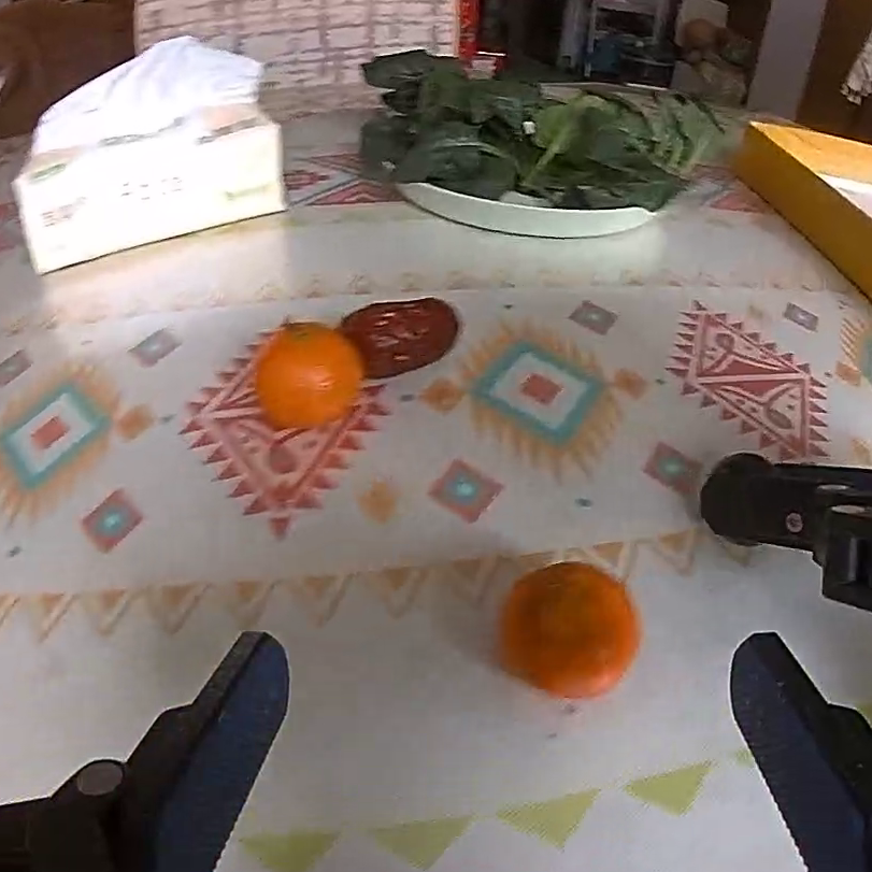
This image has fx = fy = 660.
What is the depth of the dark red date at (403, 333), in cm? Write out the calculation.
Actual span ≈ 2.6 cm
Endpoints: (391, 301), (417, 369)
Span in pixels = √((417 − 391)² + (369 − 301)²) = 73 px
Distance from the camera = focal length × actual span / span in pixels = 660 × 2.6 / 73 = 23.5 cm
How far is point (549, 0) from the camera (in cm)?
325.5
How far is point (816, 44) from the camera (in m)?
2.169
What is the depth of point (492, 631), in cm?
17.3
